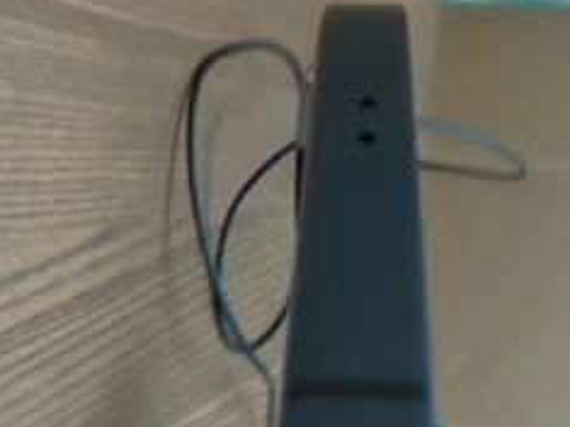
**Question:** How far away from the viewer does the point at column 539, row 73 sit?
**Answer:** about 104.0 centimetres

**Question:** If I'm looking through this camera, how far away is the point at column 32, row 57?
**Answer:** about 30.8 centimetres

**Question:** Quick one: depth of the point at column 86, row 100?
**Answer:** about 34.3 centimetres

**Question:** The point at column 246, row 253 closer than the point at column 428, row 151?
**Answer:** yes

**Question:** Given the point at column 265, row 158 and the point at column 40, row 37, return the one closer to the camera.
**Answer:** the point at column 40, row 37

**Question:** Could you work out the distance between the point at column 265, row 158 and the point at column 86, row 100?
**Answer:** about 21.1 centimetres

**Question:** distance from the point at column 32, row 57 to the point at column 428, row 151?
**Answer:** about 83.5 centimetres

